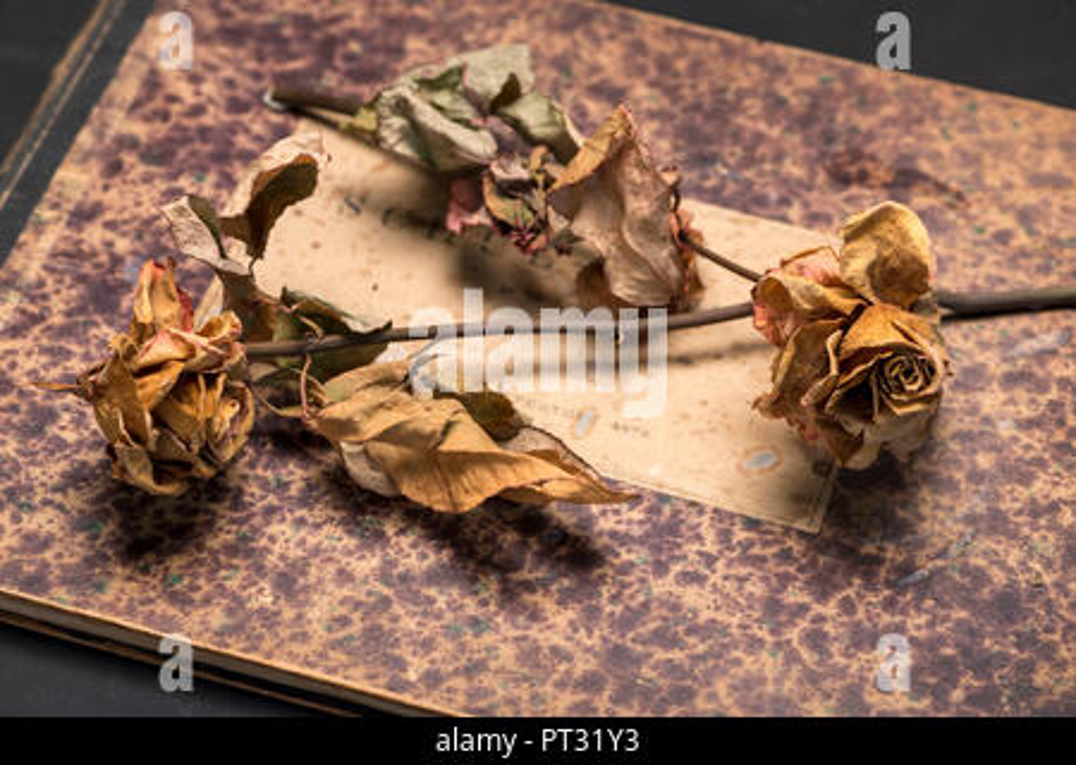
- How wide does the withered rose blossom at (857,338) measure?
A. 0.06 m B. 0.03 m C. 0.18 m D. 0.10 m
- B
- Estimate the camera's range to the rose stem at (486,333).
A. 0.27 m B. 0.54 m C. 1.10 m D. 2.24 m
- B
